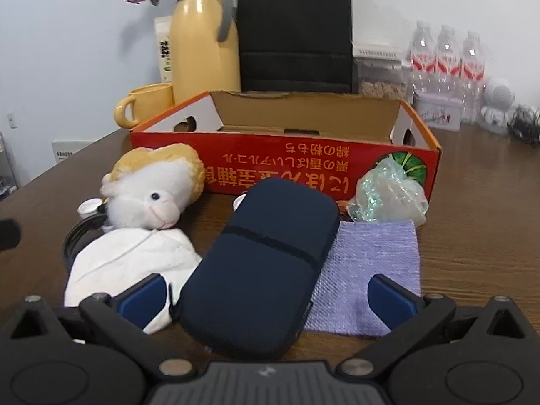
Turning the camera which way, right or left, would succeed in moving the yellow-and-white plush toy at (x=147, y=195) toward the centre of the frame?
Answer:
Left
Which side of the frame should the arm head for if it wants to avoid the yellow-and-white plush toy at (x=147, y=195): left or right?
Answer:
Right
